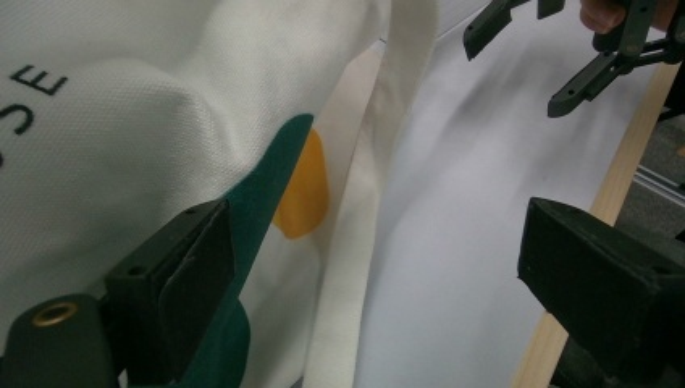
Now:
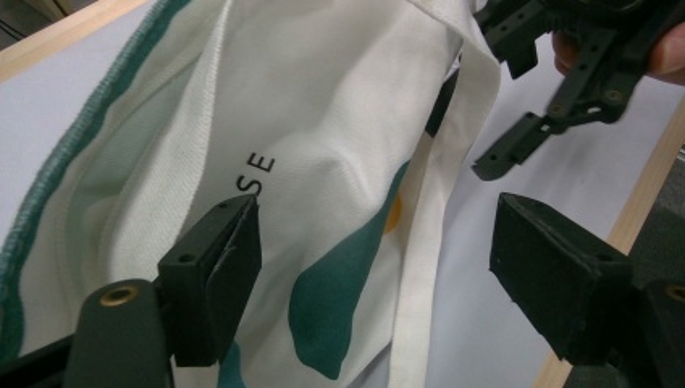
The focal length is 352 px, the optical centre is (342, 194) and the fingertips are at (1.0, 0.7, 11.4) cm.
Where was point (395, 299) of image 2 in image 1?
[310, 318]
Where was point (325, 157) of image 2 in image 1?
[163, 87]
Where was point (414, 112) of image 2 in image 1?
[316, 49]
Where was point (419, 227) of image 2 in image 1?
[346, 224]
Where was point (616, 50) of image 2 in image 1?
out of view
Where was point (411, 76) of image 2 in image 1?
[314, 4]
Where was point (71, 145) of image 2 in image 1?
out of view
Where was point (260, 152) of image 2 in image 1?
[42, 65]
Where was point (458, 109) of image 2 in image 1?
[391, 67]
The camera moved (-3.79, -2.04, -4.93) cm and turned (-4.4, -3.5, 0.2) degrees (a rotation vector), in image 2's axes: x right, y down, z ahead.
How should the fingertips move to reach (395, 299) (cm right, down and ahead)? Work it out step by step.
In image 1: (310, 318)
Lens distortion: small
With the camera's turn undone = (310, 318) rotated by (4.4, 3.5, -0.2) degrees = (332, 288)
Parallax in x = 332 - 395 = -63 px
Pixels from centre = 332 - 342 = -10 px
Depth = (focal length · move right - pixels from centre · move ahead) / parallax = (352 · (-3.79) - (-10) · (-4.93)) / (-63) = (-1334.08 - 49.3) / (-63) = -1383.38 / (-63) = 22.0 cm
Right of the camera = (x - centre x) · depth / focal length = (395 - 342) · 22.0 / 352 = 3.3 cm
Down from the camera = (y - centre y) · depth / focal length = (299 - 194) · 22.0 / 352 = 6.6 cm
From the fingertips = (right, down, depth) - fingertips = (3.3, 6.6, 22.0) - (1.0, 0.7, 11.4) = (2.3, 5.9, 10.6) cm
Would the fingertips close on that exact spot? no
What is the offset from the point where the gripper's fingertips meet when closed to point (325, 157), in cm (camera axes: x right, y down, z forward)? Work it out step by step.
In image 1: (163, 87)
Lens distortion: small
With the camera's turn undone = (163, 87) rotated by (4.4, 3.5, -0.2) degrees = (185, 61)
Parallax in x = 185 - 325 = -140 px
Pixels from centre = 185 - 342 = -157 px
Depth = (focal length · move right - pixels from centre · move ahead) / parallax = (352 · (-3.79) - (-157) · (-4.93)) / (-140) = (-1334.08 - 774.01) / (-140) = -2108.09 / (-140) = 15.1 cm
Right of the camera = (x - centre x) · depth / focal length = (325 - 342) · 15.1 / 352 = -0.7 cm
Down from the camera = (y - centre y) · depth / focal length = (157 - 194) · 15.1 / 352 = -1.6 cm
From the fingertips = (right, down, depth) - fingertips = (-0.7, -1.6, 15.1) - (1.0, 0.7, 11.4) = (-1.7, -2.3, 3.7) cm
Would the fingertips close on that exact spot? no
